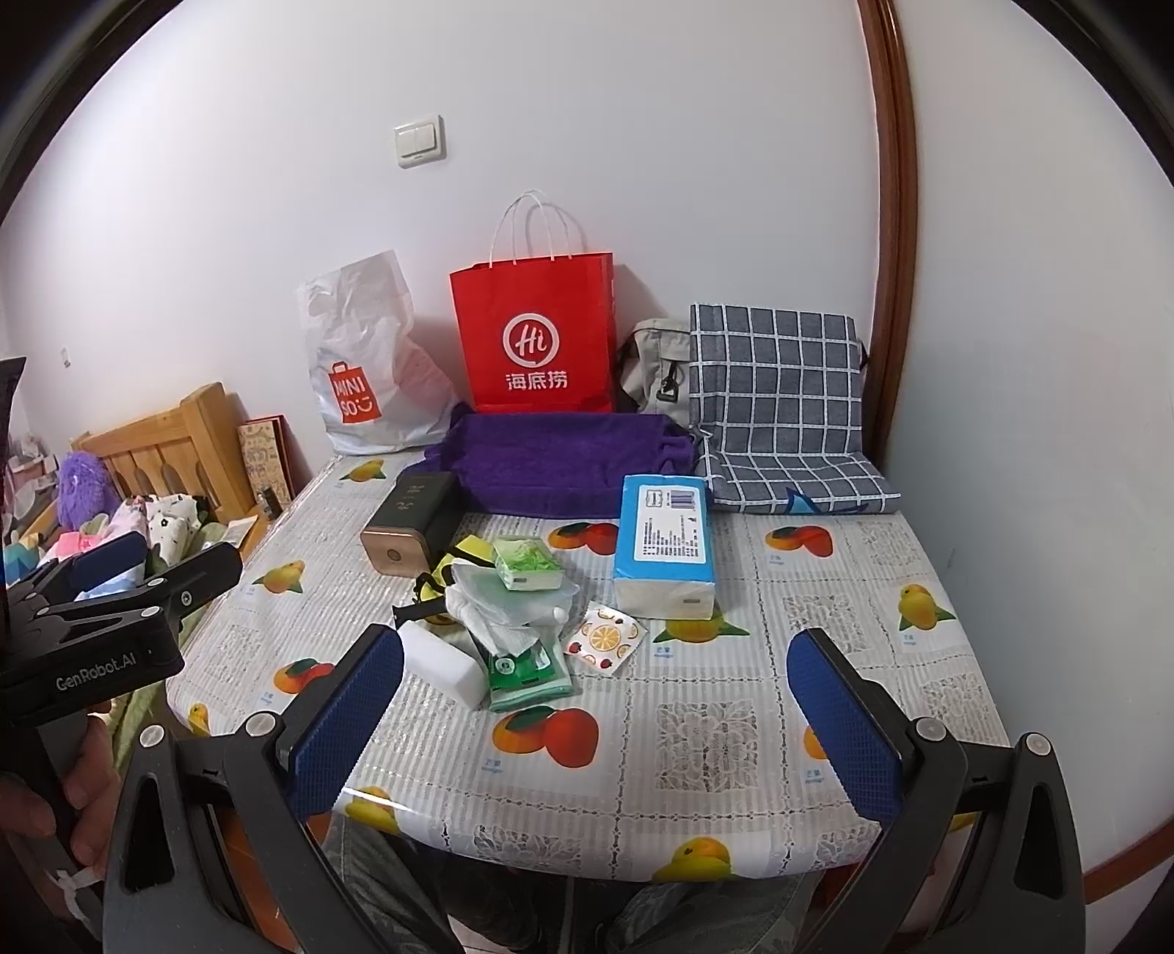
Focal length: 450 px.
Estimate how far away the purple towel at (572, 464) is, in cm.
61.0
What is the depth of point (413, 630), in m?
0.347
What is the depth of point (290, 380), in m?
0.828
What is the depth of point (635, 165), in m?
0.577
